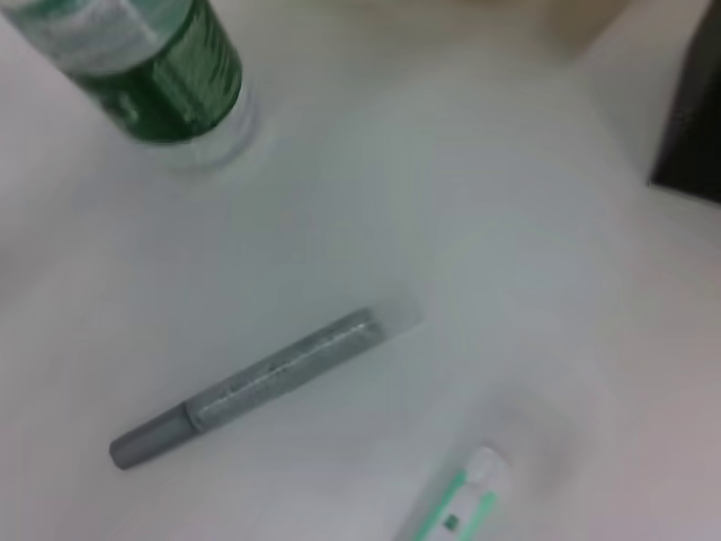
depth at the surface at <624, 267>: 0.261 meters
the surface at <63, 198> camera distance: 0.304 meters
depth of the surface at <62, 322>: 0.286 meters
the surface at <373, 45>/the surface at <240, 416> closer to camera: the surface at <240, 416>
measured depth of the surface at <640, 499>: 0.236 meters
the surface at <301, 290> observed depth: 0.276 meters
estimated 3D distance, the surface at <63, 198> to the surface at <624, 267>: 0.238 meters
